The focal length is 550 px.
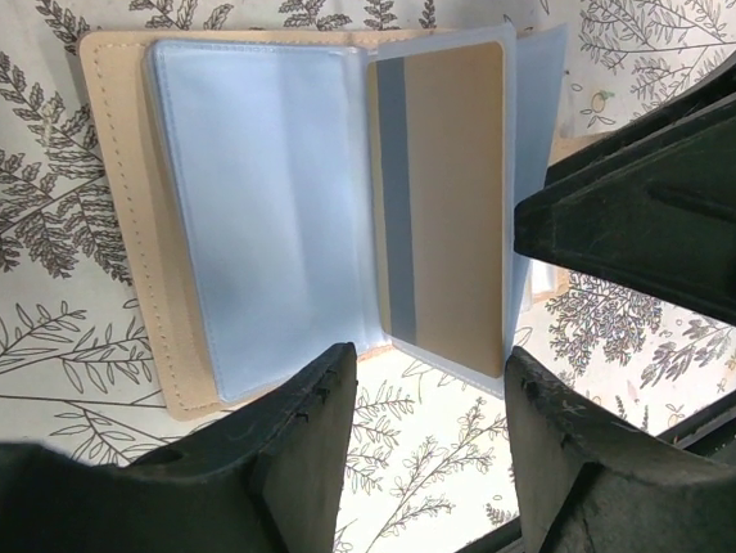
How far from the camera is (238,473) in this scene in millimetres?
66

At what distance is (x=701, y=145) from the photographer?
0.383 ft

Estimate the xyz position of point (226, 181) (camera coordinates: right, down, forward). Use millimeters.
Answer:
(-38, -26, 159)

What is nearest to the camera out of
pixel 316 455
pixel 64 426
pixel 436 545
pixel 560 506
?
pixel 560 506

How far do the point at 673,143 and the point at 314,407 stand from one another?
0.318ft

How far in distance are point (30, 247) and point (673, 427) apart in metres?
0.311

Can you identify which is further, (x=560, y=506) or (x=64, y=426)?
(x=64, y=426)

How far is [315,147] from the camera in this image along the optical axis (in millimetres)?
170

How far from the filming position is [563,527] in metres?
0.077

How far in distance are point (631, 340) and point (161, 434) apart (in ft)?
0.703

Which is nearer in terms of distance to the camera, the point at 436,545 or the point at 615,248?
the point at 615,248

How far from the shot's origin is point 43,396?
5.95 inches

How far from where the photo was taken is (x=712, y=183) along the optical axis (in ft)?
0.387

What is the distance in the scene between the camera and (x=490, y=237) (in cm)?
13.8

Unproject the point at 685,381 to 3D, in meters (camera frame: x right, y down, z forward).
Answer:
(0.180, 0.059, 0.292)

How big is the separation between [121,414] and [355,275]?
78 mm

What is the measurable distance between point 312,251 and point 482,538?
0.495 ft

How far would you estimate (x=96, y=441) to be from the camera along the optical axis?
0.159 metres

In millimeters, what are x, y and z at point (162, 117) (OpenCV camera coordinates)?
(-52, -40, 148)

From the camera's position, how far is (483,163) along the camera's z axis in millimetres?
135

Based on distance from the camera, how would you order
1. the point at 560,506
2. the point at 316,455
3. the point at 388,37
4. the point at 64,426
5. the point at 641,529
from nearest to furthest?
the point at 641,529, the point at 560,506, the point at 316,455, the point at 64,426, the point at 388,37

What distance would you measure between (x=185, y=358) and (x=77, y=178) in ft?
0.181

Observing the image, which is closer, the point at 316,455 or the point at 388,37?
the point at 316,455
